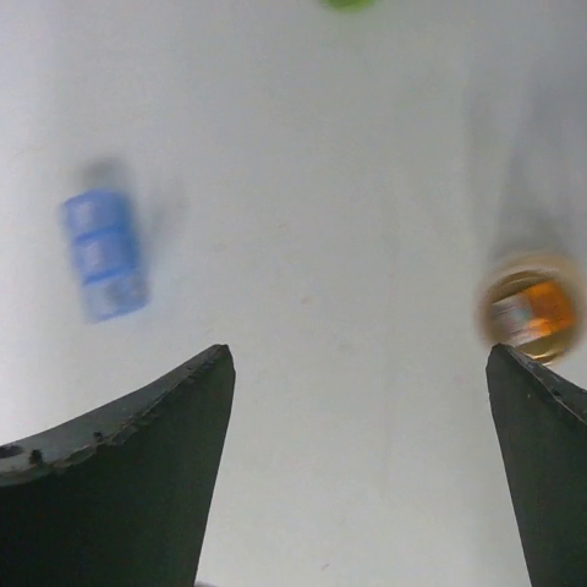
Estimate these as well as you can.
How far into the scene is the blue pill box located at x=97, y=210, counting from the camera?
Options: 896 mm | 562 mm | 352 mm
352 mm
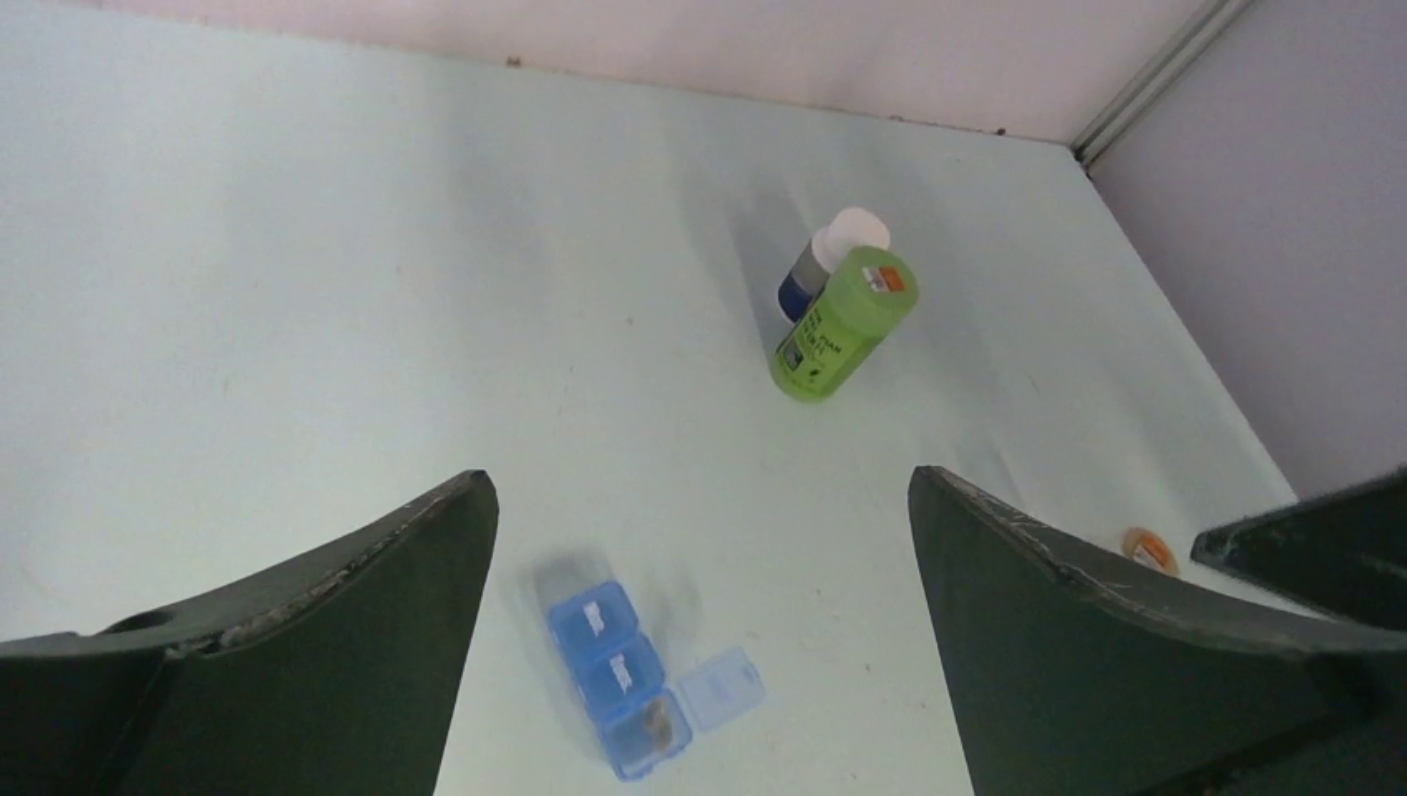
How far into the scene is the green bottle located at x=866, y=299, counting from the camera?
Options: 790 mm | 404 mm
404 mm
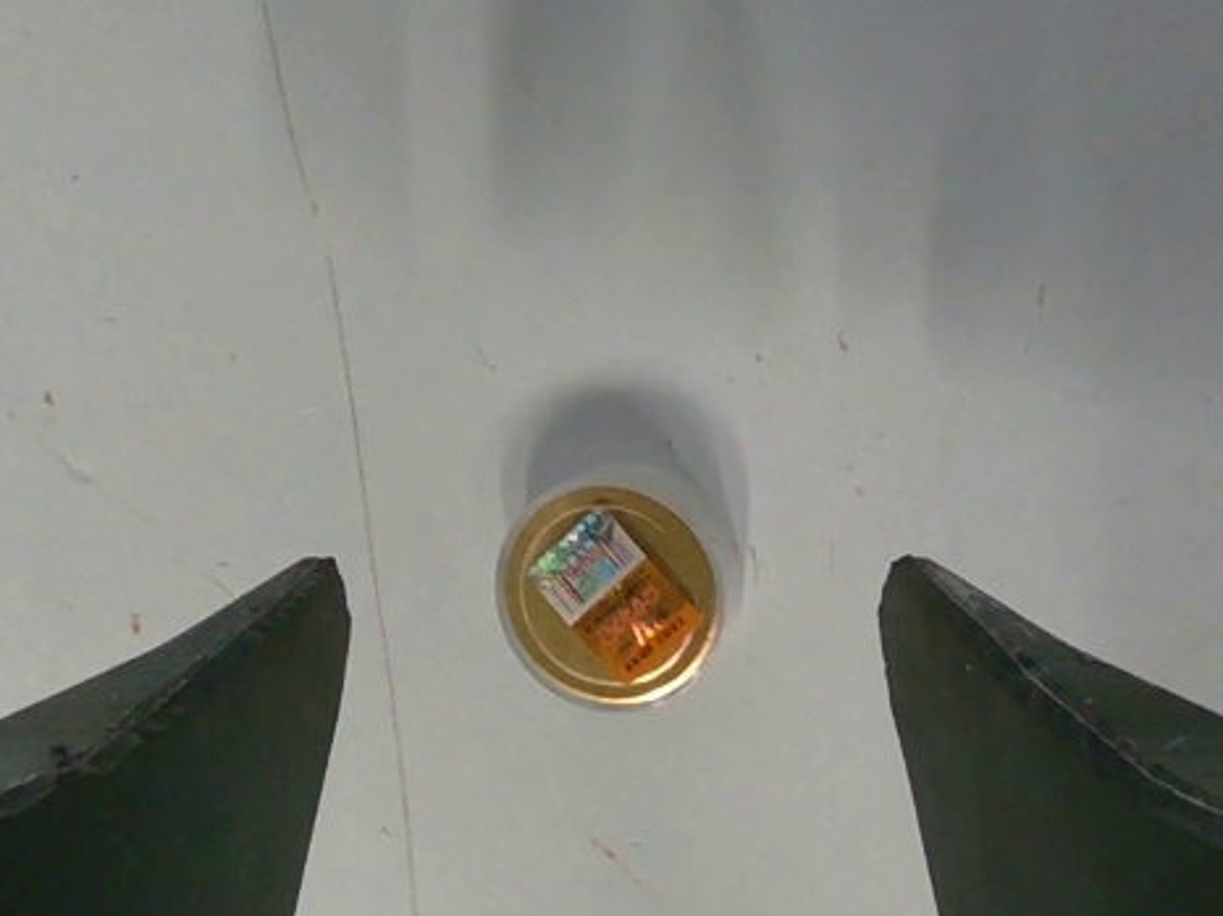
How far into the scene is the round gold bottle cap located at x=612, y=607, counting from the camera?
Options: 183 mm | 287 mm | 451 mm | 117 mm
183 mm
